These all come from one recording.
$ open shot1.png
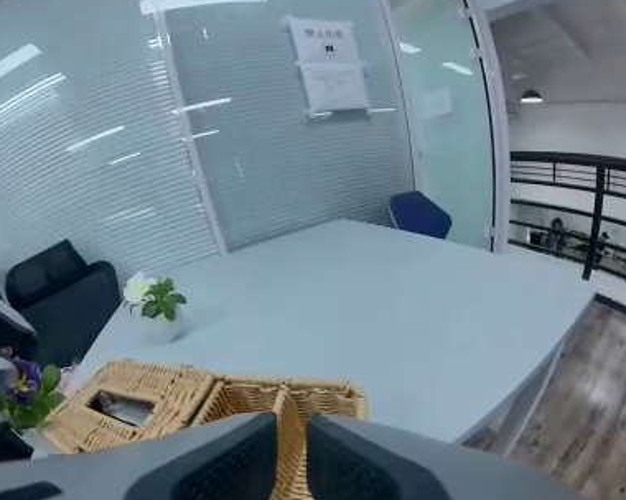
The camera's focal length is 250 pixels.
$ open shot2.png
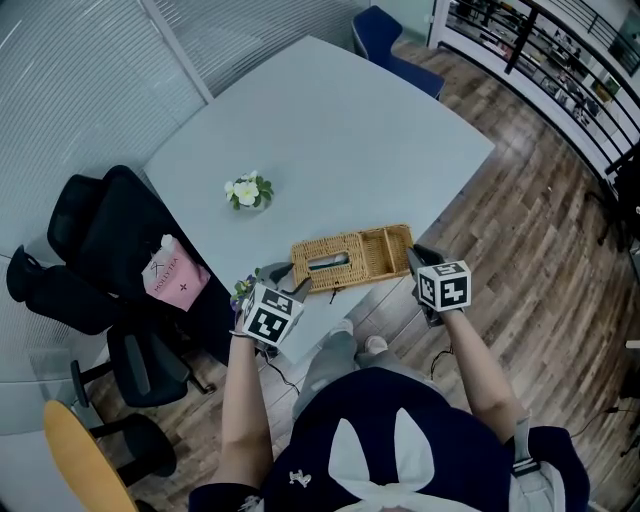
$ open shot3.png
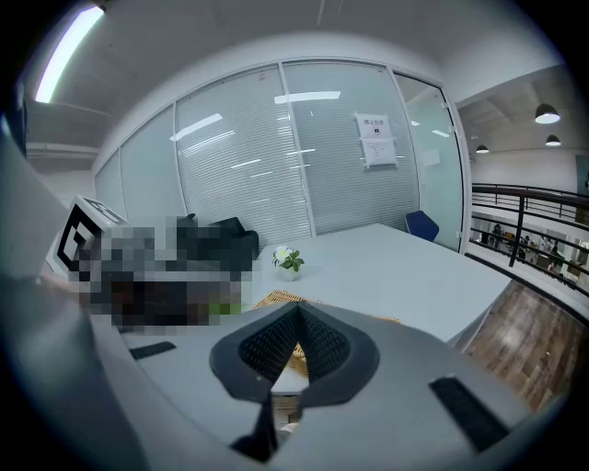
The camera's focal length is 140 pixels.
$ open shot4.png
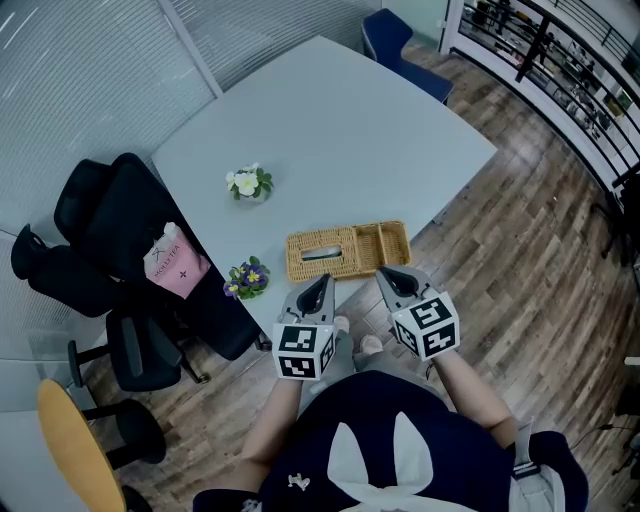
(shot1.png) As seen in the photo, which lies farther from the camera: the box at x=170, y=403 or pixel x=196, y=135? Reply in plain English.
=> Between pixel x=196, y=135 and the box at x=170, y=403, the one that lies farther from the camera is pixel x=196, y=135.
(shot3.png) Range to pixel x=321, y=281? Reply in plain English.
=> By my estimate, pixel x=321, y=281 is 51.8 cm from the camera.
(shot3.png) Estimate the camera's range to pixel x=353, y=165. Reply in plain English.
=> Pixel x=353, y=165 lies at roughly 101.8 cm from the camera.
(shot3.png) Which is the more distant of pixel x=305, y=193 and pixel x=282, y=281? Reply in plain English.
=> In terms of distance to the camera, between pixel x=305, y=193 and pixel x=282, y=281 the larger belongs to pixel x=305, y=193.
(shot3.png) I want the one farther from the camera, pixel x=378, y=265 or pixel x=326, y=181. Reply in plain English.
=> In terms of distance to the camera, between pixel x=378, y=265 and pixel x=326, y=181 the larger belongs to pixel x=326, y=181.
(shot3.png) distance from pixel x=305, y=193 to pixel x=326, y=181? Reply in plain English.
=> Measured point to point, pixel x=305, y=193 and pixel x=326, y=181 are 19.4 cm apart.
